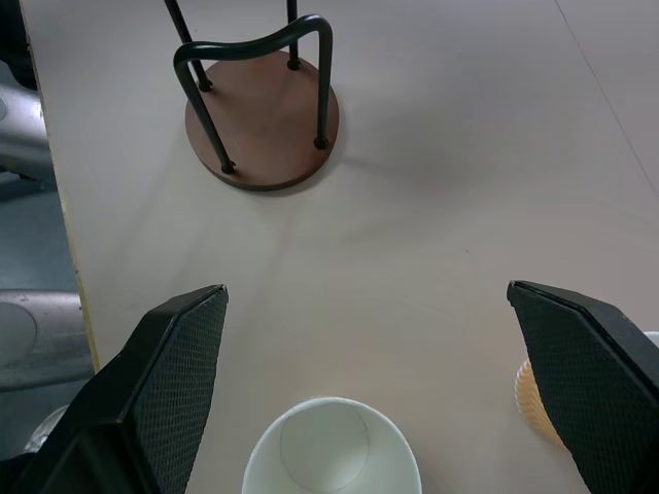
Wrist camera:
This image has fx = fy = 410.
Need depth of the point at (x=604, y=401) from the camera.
~6.7 centimetres.

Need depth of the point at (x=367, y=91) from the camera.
~29.1 centimetres.

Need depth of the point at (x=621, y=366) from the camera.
~6.4 centimetres.

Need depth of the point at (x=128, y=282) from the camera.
~24.7 centimetres.

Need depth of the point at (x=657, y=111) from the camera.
~31.0 centimetres.

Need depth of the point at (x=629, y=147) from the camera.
~30.0 centimetres.

